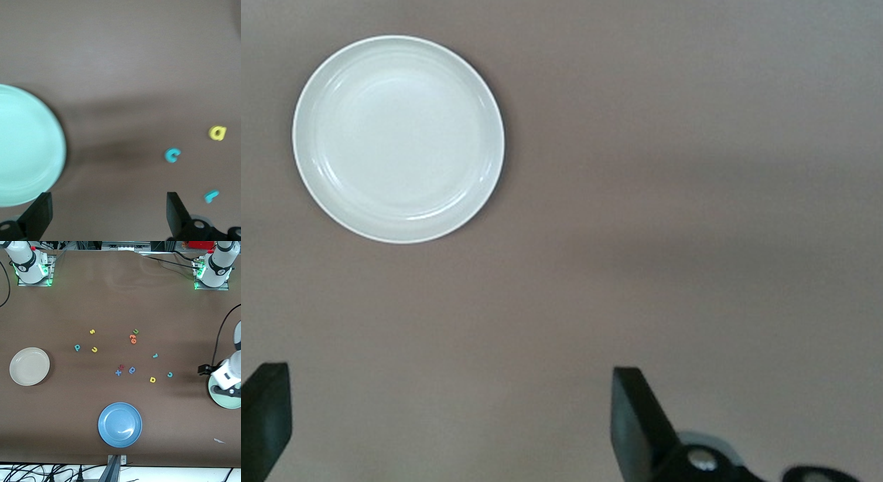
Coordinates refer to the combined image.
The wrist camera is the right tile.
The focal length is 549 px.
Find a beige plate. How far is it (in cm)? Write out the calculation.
Pixel: (398, 136)
Edge pixels: (292, 139), (504, 139)
Span in the image = 504 − 292 = 212 px
Actual span ≈ 20.0 cm
Distance from the camera = focal length × actual span / span in the image = 549 × 20.0 / 212 = 51.8 cm
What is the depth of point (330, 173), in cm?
54.3
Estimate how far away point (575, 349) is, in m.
0.60
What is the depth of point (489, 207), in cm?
55.7
